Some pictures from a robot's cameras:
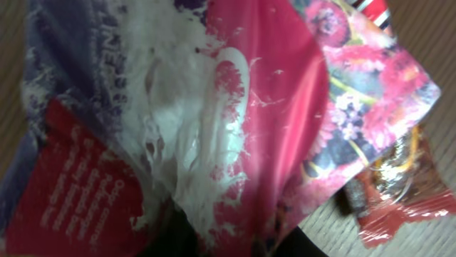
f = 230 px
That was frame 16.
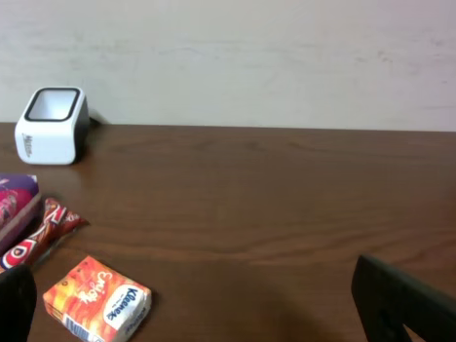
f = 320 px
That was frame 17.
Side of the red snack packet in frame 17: left.
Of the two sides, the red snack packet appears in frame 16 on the right.
